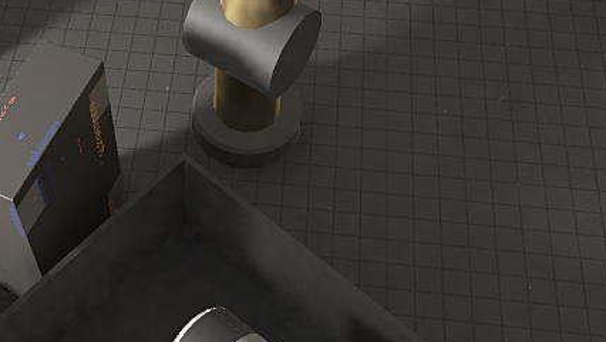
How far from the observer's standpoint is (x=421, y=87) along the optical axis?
994mm

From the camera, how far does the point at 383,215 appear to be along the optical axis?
0.900 meters

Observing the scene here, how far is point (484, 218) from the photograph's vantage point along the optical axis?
2.983 ft

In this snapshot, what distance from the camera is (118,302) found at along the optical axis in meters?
0.816

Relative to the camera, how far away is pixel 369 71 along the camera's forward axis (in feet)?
3.280

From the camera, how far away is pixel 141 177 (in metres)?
0.897

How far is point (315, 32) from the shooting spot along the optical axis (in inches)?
32.47

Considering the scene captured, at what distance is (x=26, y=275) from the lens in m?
0.751

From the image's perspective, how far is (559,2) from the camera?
42.57 inches

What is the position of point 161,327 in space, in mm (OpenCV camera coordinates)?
(-134, 148, 807)
